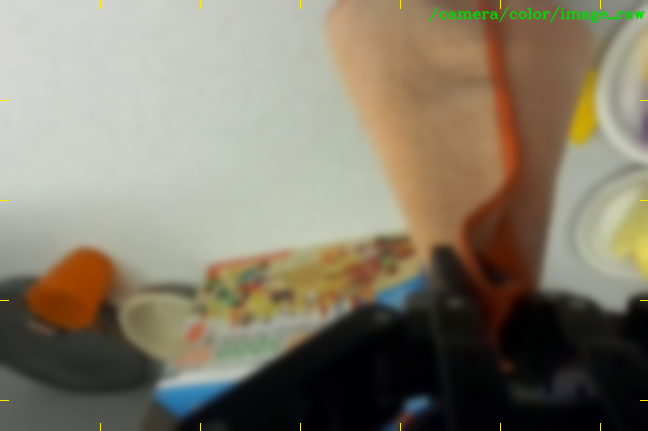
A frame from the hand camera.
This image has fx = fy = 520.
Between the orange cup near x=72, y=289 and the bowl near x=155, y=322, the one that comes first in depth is the orange cup.
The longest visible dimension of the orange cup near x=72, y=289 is 101 millimetres.
